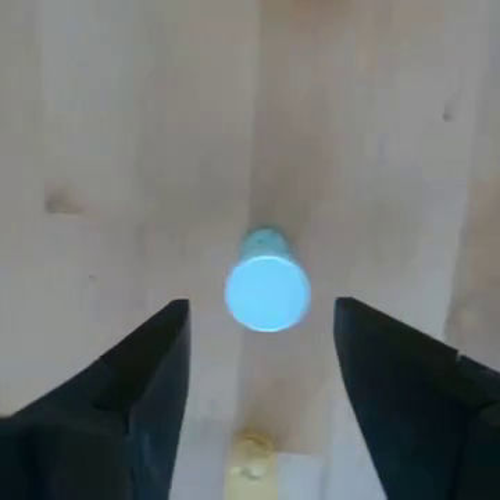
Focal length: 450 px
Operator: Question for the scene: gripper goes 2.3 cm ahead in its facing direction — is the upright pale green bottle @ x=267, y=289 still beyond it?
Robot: yes
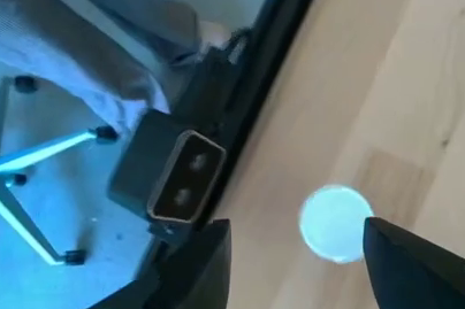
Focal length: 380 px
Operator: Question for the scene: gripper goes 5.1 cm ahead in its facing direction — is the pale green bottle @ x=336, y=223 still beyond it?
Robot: no
